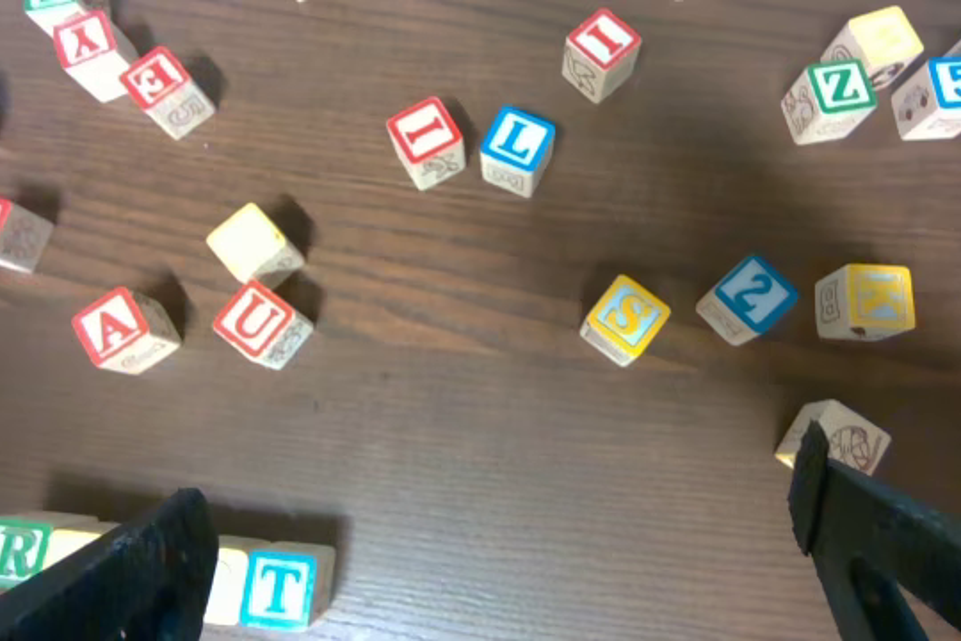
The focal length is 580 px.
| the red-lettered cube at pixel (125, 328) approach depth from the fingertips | 17.5 centimetres. |
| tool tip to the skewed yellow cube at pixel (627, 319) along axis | 17.3 centimetres. |
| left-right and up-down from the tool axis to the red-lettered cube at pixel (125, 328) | 17.7 centimetres to the left, 4.8 centimetres down. |
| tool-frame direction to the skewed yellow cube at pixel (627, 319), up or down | Down. |
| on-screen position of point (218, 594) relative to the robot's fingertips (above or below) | Below. |
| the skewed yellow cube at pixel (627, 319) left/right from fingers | 6.2 centimetres to the right. |
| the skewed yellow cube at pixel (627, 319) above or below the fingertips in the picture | Above. |
